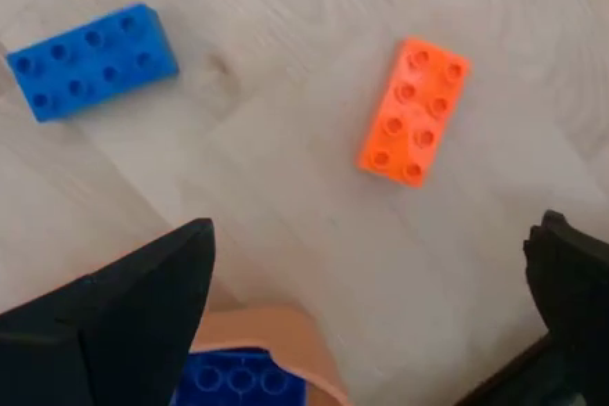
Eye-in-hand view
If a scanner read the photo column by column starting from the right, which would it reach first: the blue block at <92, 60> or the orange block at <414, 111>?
the orange block
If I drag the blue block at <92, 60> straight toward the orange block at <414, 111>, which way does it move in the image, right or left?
right
